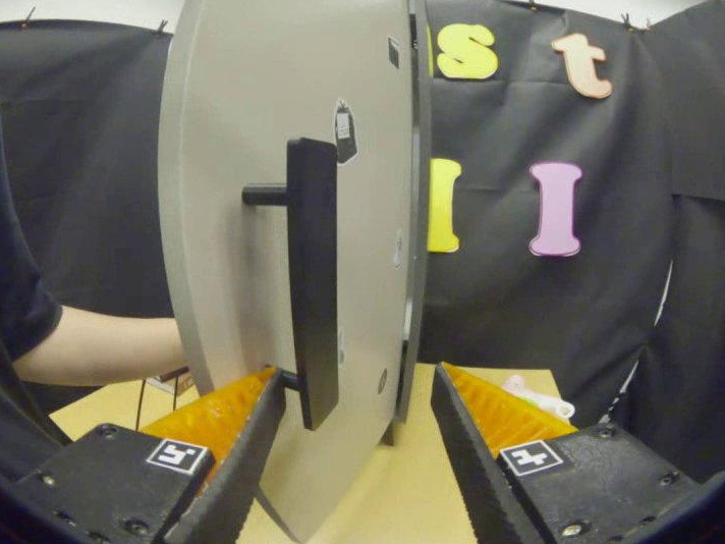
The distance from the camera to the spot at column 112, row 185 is 0.731 meters.
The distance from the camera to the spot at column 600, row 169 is 0.797 meters.
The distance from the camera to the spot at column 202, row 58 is 0.091 meters.
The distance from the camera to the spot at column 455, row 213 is 1.011 meters.
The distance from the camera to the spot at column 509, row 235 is 0.959 meters.
